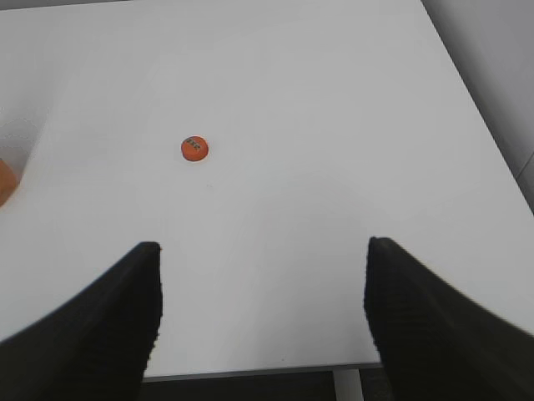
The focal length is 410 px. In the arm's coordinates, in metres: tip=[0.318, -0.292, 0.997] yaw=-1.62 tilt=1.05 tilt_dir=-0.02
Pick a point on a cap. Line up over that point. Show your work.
Cap: pixel (194, 149)
Where the gripper would land: below the image
Gap right in the image ≈ -0.087 m
Gap up in the image ≈ 0.253 m
Image right, in the arm's axes = (cos(yaw), sin(yaw)) = (cos(-1.62), sin(-1.62)) = (-0.049, -0.999)
Image up, in the arm's axes = (-sin(yaw), cos(yaw)) = (0.999, -0.049)
Move = gap right × image right + gap up × image up = -0.087 × (-0.049, -0.999) + 0.253 × (0.999, -0.049) = (0.257, 0.075) m
New position = tip + move = (0.318, -0.292) + (0.257, 0.075) = (0.575, -0.217) m
Distance to move = √(0.257² + 0.075²) = 0.268 m
Lined up already (within 0.02 m)? 0.268 ≥ 0.02, so no
